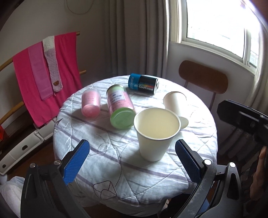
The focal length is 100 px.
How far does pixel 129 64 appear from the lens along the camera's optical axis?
3.588ft

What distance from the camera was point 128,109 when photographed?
0.221 m

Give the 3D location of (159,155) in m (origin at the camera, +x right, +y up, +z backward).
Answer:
(0.049, -0.078, -0.163)

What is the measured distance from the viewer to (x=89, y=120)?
275mm

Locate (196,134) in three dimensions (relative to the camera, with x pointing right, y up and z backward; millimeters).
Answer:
(165, -61, -222)

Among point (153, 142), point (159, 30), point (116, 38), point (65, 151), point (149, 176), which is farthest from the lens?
point (116, 38)

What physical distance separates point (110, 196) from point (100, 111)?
23.5 centimetres

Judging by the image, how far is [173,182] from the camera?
142 mm

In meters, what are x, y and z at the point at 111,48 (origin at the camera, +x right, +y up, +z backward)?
(-0.245, 0.760, -1.088)

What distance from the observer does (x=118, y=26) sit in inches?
34.01

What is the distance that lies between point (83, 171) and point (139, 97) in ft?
0.948

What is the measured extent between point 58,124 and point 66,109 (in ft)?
0.254

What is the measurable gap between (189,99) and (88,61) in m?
1.309

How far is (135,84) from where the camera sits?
1.246ft

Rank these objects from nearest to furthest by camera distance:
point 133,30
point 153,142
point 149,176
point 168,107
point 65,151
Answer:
point 153,142
point 149,176
point 65,151
point 168,107
point 133,30

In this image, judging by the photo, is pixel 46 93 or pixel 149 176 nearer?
pixel 149 176

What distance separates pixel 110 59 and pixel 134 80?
1.068 meters

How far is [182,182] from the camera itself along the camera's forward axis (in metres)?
0.140

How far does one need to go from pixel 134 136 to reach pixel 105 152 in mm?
73

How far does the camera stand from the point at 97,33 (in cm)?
107.3

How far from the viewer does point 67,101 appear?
35.7 cm

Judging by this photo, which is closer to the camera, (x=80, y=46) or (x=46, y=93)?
(x=46, y=93)

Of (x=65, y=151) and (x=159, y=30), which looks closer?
(x=65, y=151)
